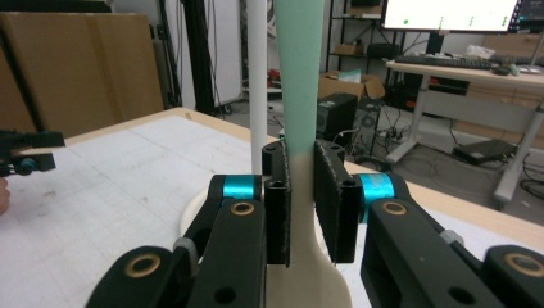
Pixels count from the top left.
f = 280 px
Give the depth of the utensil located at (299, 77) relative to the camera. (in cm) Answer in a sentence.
From the lens, the utensil located at (299, 77) is about 8.9 cm away.
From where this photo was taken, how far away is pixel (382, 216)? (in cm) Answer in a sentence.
The camera sees pixel (382, 216) at a depth of 6.5 cm.
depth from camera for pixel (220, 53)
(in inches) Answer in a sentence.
The estimated depth of pixel (220, 53) from the camera is 100.4 in.
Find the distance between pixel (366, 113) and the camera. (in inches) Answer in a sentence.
The z-distance from the camera to pixel (366, 113) is 70.6 in.
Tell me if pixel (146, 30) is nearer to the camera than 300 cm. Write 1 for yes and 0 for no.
1
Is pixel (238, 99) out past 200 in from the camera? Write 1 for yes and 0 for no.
0
